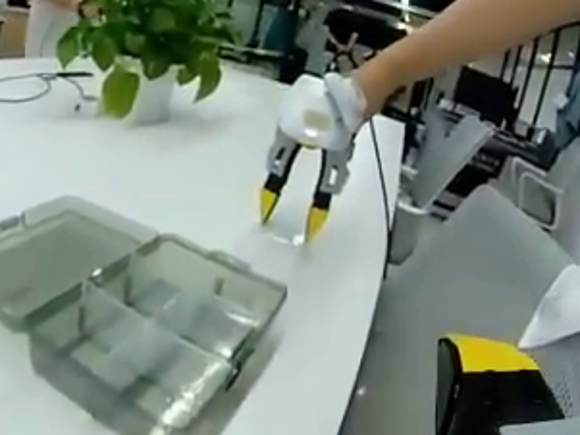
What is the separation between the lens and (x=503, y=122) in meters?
3.054

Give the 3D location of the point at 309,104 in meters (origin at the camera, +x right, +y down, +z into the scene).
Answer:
(0.020, -0.106, 0.376)

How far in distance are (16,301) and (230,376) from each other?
14.8 cm

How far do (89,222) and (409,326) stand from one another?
307mm

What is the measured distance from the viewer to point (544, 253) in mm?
278

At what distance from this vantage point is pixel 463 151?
4.326 ft

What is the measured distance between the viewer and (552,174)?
7.611ft

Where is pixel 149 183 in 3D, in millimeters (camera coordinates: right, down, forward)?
(-183, -43, 507)

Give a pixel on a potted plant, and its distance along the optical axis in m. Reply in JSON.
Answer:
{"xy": [147, 45], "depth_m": 0.635}

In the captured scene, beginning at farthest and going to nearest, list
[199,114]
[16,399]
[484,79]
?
[484,79] → [199,114] → [16,399]

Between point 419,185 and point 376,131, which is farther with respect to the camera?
point 419,185

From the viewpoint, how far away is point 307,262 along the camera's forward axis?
0.452m

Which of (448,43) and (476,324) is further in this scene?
(448,43)

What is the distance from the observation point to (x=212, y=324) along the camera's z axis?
12.44 inches

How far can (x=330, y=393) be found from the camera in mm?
288

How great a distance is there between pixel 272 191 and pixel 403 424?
1.001ft

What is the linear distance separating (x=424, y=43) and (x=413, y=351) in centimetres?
31.6

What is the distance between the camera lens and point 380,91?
43.7 centimetres
